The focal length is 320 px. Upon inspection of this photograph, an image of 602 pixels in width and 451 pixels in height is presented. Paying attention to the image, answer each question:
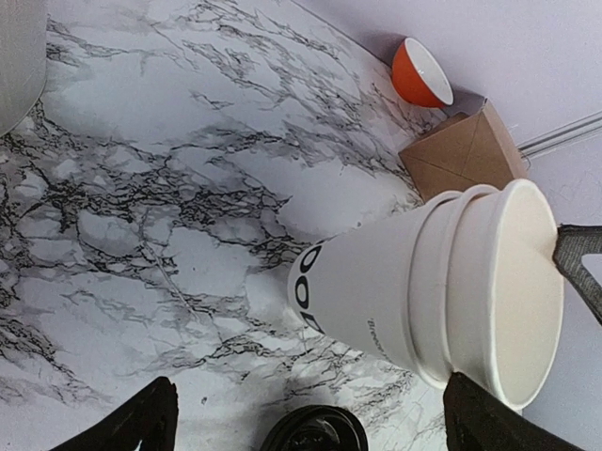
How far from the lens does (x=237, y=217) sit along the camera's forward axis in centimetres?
21.7

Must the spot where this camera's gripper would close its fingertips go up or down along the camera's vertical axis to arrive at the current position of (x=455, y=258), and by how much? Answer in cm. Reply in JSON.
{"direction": "up", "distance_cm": 4.5}

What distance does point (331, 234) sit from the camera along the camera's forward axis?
0.269m

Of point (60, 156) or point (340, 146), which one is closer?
point (60, 156)

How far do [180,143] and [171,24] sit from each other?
0.399 ft

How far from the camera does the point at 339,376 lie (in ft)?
0.772

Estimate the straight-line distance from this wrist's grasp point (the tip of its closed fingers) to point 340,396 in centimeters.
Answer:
16.1

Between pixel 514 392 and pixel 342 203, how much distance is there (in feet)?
0.718

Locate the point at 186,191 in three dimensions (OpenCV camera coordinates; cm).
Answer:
(-7.9, -2.7, 19.8)

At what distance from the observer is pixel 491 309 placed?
0.077 meters

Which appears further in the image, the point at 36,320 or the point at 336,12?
the point at 336,12

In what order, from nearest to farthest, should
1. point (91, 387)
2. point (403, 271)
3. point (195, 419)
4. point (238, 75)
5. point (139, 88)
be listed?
point (403, 271) < point (91, 387) < point (195, 419) < point (139, 88) < point (238, 75)

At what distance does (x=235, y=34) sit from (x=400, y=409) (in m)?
0.397

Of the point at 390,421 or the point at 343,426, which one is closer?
the point at 343,426

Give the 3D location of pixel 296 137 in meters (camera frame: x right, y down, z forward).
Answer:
(-0.009, -0.083, 0.273)

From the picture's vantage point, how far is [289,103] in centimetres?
27.9

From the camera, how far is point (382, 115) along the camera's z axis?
0.378 meters

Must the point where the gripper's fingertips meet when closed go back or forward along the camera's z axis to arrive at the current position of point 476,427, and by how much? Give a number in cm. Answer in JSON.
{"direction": "back", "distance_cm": 2.5}

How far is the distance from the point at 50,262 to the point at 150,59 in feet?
0.539

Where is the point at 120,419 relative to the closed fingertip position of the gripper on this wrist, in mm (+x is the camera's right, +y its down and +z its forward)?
(-49, -4, -30)

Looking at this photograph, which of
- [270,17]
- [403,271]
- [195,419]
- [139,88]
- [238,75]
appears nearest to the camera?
[403,271]

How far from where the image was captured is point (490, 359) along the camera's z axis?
0.252 feet

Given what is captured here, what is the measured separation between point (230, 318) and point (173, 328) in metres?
0.039

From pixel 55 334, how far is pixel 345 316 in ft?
0.505

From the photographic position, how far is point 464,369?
8.7 cm

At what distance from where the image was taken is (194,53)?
0.226 m

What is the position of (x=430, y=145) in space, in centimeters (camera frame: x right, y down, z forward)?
(14.4, -10.1, 34.4)
